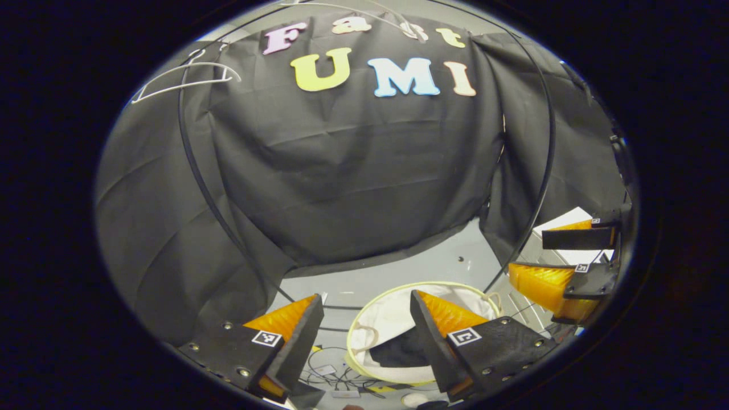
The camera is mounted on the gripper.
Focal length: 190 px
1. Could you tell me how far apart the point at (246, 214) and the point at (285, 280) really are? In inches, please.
The 3D distance between the point at (246, 214) and the point at (285, 280) comes to 25.2 in.
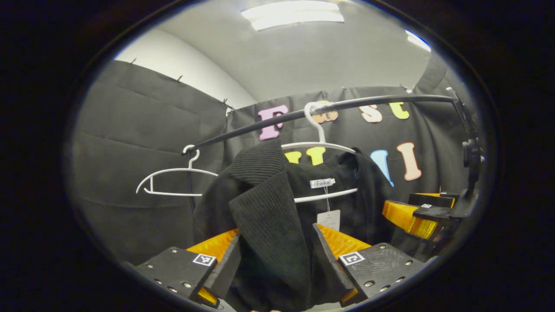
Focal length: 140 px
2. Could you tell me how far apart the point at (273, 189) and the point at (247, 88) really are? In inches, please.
The 3D distance between the point at (273, 189) and the point at (247, 88) comes to 122.5 in.
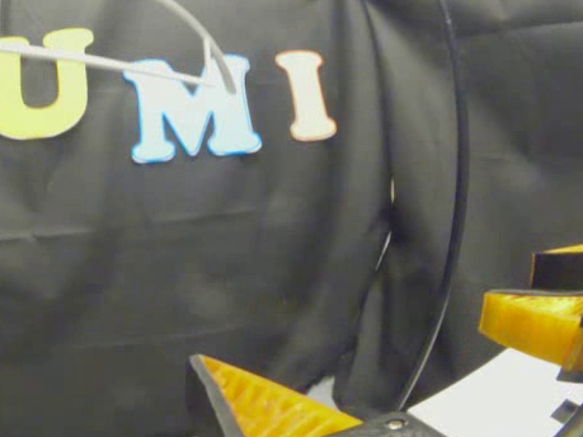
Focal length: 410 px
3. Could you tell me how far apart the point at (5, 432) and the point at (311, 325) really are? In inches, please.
The 3D distance between the point at (5, 432) and the point at (311, 325) comes to 38.7 in.
